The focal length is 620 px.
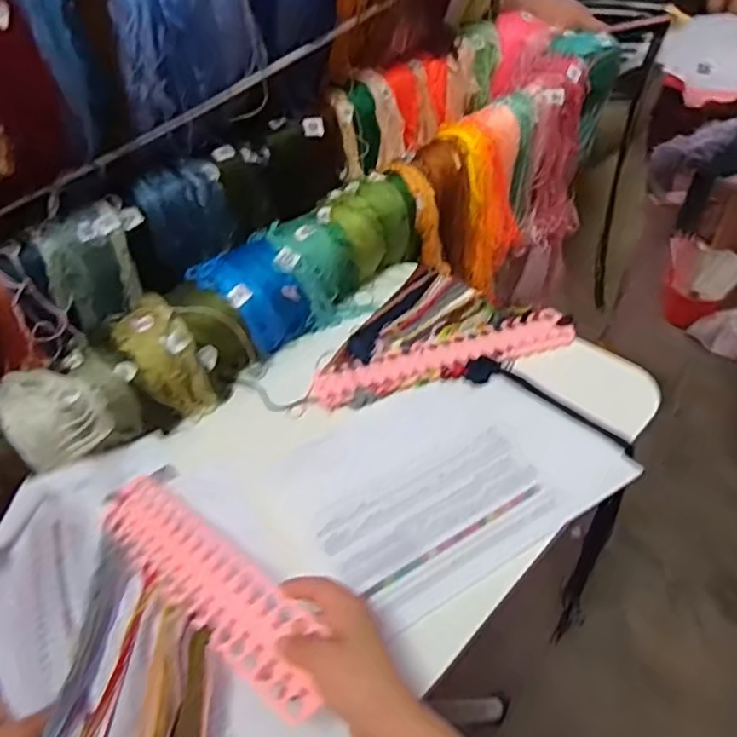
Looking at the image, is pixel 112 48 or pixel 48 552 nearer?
pixel 48 552

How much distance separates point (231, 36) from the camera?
70.3 centimetres

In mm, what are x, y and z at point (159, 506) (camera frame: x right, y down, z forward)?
(-188, 124, 563)

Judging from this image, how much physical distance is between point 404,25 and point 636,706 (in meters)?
1.441

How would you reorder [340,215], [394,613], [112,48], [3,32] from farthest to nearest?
[340,215] > [112,48] > [3,32] > [394,613]

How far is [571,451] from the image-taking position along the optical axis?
0.593 m

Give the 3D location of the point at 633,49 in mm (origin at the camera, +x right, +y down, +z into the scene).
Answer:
(488, -587, 1137)

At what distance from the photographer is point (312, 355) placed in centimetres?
71.2

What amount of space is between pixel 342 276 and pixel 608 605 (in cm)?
113.0

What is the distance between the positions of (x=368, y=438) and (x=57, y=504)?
0.290 m

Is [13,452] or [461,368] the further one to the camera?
[461,368]

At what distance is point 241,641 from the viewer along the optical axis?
17.52 inches

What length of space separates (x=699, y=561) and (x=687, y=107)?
1.187m

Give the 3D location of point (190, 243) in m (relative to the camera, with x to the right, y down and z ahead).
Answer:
(-0.222, -0.157, 0.775)

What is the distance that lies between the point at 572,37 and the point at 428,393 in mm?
653

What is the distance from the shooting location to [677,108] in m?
1.710

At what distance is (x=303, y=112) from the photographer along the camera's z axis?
2.788 ft

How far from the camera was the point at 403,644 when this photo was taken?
486mm

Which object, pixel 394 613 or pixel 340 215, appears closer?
pixel 394 613

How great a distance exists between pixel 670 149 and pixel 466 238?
889 mm

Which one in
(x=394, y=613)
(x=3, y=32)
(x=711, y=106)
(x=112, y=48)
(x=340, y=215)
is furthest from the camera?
(x=711, y=106)

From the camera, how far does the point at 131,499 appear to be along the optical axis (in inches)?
22.86

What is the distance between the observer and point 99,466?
0.607 m
